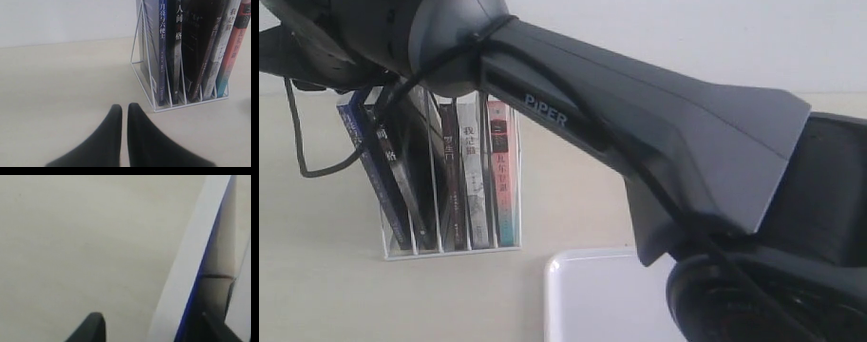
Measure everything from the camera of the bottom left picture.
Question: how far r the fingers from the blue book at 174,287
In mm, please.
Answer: 29 millimeters.

